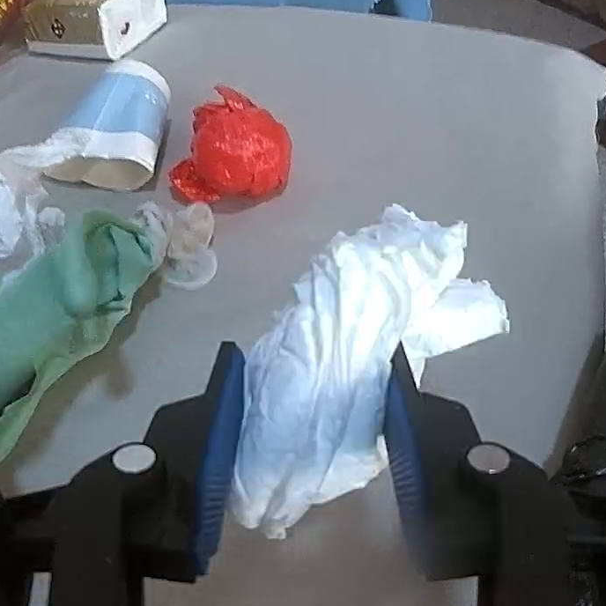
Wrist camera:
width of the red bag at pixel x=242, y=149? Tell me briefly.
Just about 5.3 cm.

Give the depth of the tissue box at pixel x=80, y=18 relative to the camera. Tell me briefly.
Somewhere near 41.3 cm.

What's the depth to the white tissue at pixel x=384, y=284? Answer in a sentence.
It's about 12.4 cm away.

